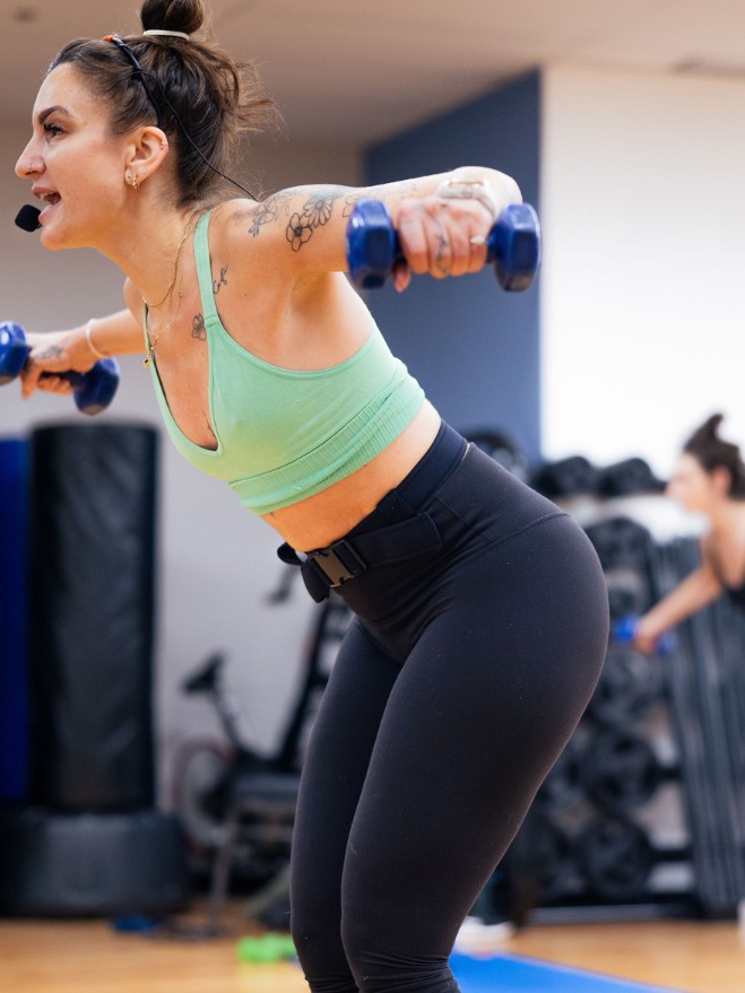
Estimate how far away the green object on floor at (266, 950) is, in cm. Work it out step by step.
Edge pixels: (236, 952), (293, 945)
Actual span ≈ 16.2 cm
Apparent span = sqrt((293 - 236)^2 + (952 - 945)^2) = 57 px
Focal length ≈ 1570 px
Distance from the camera = focal length * actual span / apparent span = 1570 * 16.2 / 57 = 446.2 cm
